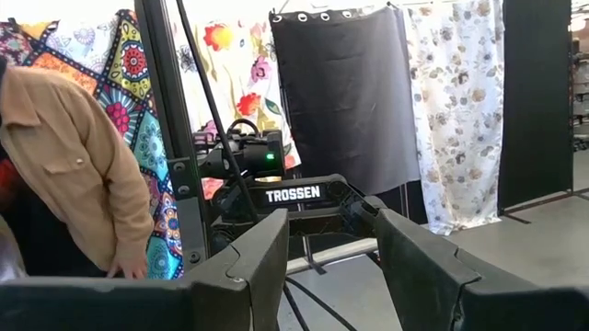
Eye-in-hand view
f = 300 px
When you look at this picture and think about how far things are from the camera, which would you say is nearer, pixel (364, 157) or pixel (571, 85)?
pixel (364, 157)
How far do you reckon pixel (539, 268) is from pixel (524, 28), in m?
1.90 m
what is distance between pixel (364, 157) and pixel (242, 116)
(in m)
1.00 m
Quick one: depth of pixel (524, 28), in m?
2.43 m
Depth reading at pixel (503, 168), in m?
2.67 m
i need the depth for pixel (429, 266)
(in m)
0.07 m
